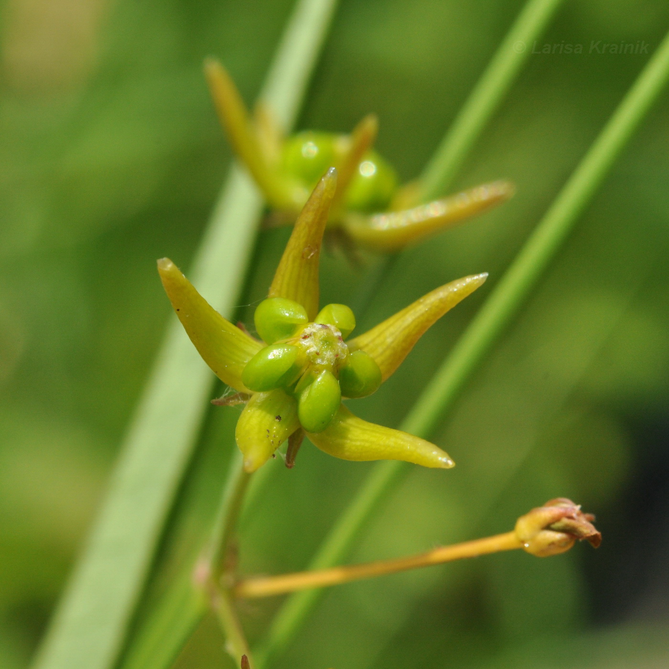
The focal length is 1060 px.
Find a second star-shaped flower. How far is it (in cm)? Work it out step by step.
Location: (310, 353)
Edges: (160, 259), (452, 463)
Apparent span = sqrt((452 - 160)^2 + (463 - 259)^2) = 356 px
Physical span ≈ 1.4 cm
Depth = focal length * physical span / apparent span = 1060 * 1.4 / 356 = 4.2 cm
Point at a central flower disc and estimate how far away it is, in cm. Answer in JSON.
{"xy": [322, 346], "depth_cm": 4.3}
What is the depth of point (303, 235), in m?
0.04
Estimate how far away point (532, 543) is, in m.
0.04
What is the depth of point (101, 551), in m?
0.06
